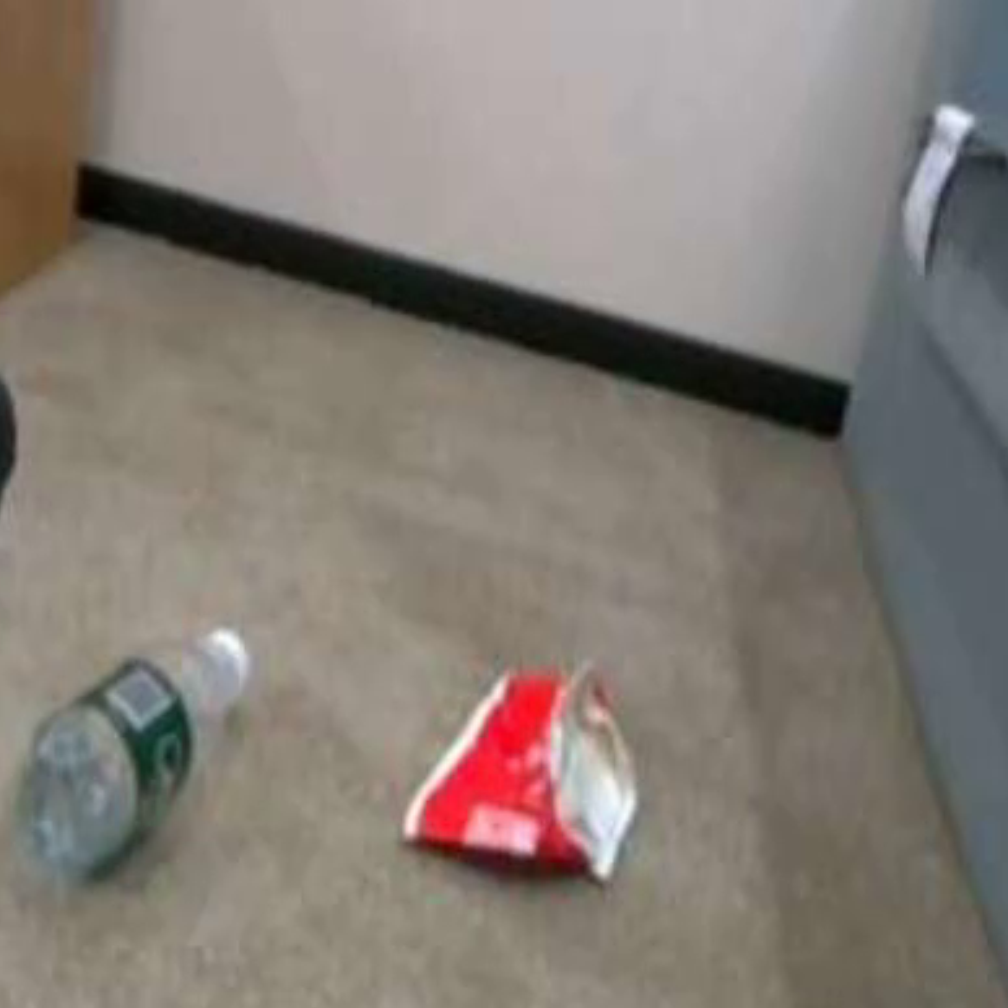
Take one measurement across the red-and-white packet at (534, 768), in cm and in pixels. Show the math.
Real size: about 11.4 cm
Edge pixels: (446, 754), (636, 785)
Size in pixels = sqrt((636 - 446)^2 + (785 - 754)^2) = 193 px
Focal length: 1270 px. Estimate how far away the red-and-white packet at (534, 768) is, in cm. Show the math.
Depth = focal length * real size / size in pixels = 1270 * 11.4 / 193 = 75.0 cm
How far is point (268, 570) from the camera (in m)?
0.867
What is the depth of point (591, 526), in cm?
104.6
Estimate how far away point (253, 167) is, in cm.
136.1
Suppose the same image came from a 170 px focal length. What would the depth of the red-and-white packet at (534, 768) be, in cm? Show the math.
Depth = focal length * real size / size in pixels = 170 * 11.4 / 193 = 10.0 cm
